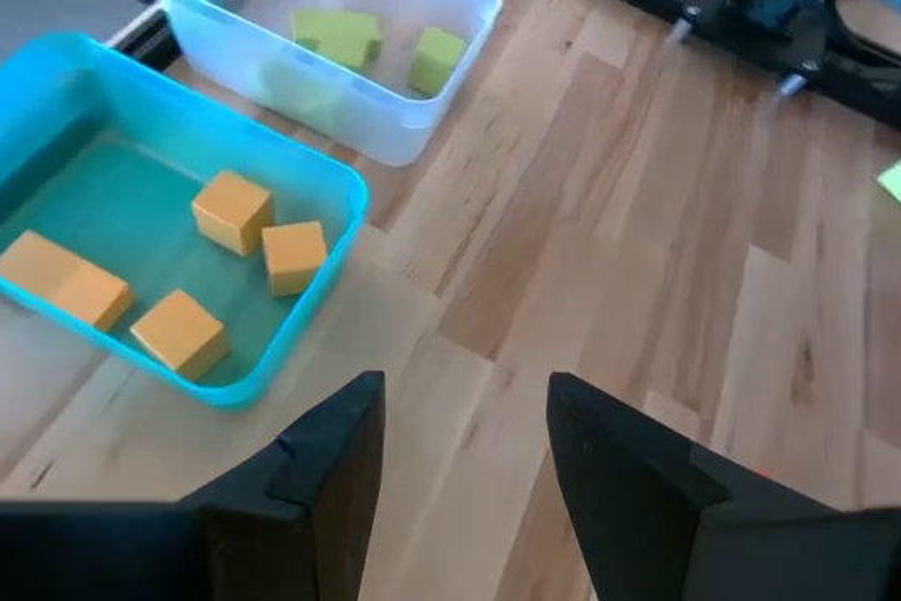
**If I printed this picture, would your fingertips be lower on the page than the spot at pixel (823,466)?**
No.

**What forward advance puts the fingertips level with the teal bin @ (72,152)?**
It's 22.5 cm.

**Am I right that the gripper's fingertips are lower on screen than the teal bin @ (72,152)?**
Yes.

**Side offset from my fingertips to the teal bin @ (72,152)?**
21.6 cm to the left to line up with the teal bin @ (72,152).

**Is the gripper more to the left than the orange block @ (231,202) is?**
no

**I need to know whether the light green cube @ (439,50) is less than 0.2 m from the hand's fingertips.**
no

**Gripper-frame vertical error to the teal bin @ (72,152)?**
In gripper coordinates, the vertical correction needed to align with the teal bin @ (72,152) is 3.3 cm up.

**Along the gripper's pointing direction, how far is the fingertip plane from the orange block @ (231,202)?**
I'd say 18.8 cm.

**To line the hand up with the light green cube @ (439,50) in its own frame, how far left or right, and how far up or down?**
To line the gripper up with the light green cube @ (439,50) in its own frame, it should move 0.2 cm to the left and 9.3 cm up.

